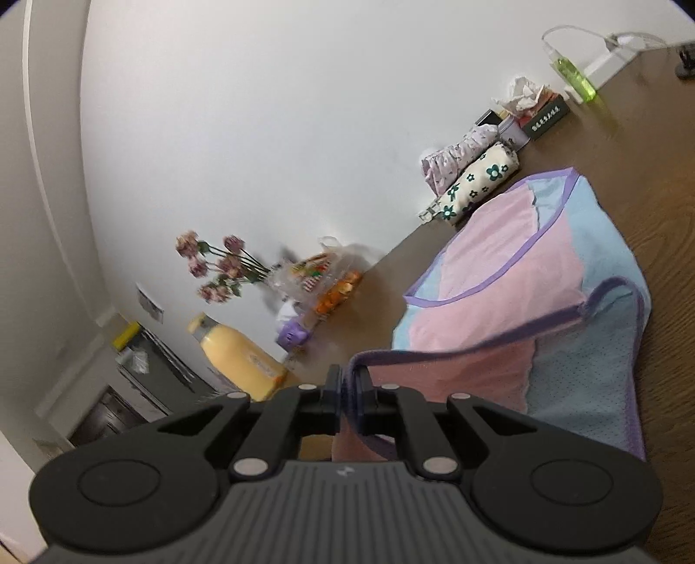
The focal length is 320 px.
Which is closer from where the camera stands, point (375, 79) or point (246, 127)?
point (375, 79)

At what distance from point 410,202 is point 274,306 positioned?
84.7cm

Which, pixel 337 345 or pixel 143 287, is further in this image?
pixel 143 287

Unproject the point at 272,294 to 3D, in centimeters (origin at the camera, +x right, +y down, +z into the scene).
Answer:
(-32.9, -0.9, 139.9)

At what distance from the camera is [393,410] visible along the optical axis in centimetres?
9.1

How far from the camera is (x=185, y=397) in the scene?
117.82 inches

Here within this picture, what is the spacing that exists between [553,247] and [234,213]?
1121mm

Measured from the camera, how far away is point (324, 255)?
96.3cm

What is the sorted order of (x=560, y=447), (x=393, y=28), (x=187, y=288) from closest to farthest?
(x=560, y=447) < (x=393, y=28) < (x=187, y=288)

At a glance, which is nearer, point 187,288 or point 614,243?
point 614,243

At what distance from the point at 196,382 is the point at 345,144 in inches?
121.62

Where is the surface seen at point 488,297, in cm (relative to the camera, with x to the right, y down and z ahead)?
(13.7, 0.1, 29.5)

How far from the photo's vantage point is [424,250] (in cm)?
63.4

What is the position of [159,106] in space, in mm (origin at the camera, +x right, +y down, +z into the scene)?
(-714, -722, 919)

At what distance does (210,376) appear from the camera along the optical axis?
2929 millimetres

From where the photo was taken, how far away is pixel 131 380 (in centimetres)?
277.2

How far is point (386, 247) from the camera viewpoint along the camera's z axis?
96.0cm

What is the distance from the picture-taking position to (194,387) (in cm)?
306.4

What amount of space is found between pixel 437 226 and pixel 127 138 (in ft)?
4.634

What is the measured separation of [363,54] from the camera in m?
0.590

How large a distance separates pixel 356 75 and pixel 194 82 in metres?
0.570

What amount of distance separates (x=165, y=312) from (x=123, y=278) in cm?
59.0

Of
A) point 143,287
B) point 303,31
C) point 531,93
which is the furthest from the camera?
point 143,287
